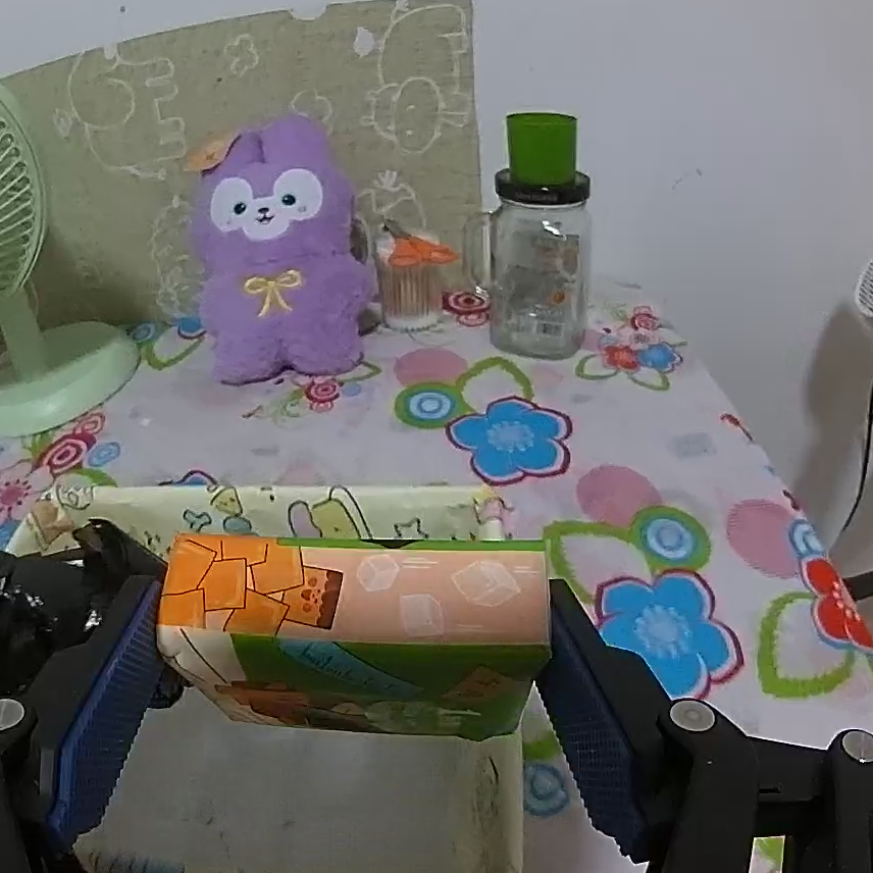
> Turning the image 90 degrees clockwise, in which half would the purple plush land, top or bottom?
top
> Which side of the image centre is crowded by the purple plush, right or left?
left
